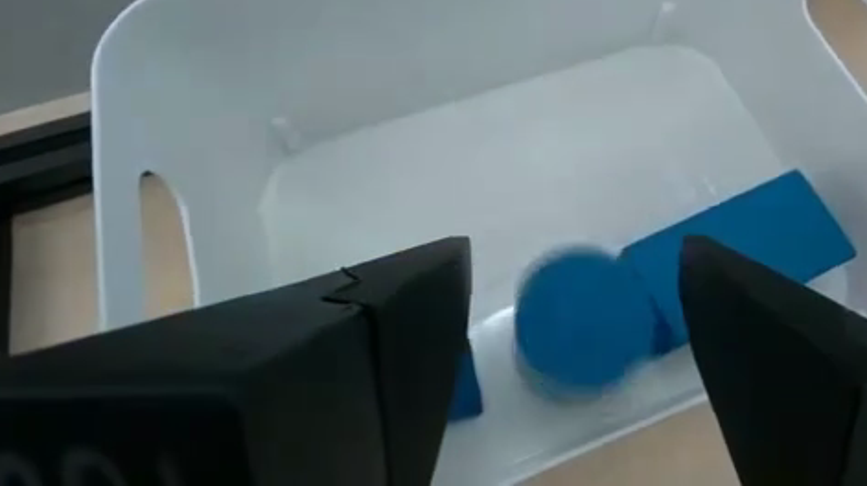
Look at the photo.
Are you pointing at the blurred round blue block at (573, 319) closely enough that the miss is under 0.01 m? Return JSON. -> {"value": false}
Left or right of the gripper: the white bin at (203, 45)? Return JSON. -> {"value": "left"}
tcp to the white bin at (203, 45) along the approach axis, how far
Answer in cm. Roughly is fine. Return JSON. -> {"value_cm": 6}
